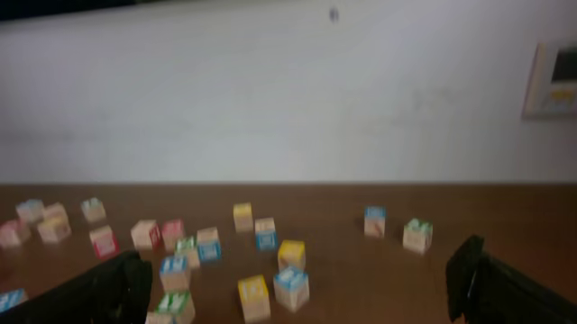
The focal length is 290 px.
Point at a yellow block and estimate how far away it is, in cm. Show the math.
Pixel: (253, 291)
Opposite edges: (239, 292), (265, 286)
Apparent size = sqrt((265 - 239)^2 + (292 - 286)^2) = 27 px
Real size ≈ 3.0 cm
Distance from the camera = focal length * real size / apparent size = 290 * 3.0 / 27 = 32.2 cm
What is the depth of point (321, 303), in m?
0.343
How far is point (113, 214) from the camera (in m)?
0.591
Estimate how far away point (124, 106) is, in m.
0.673
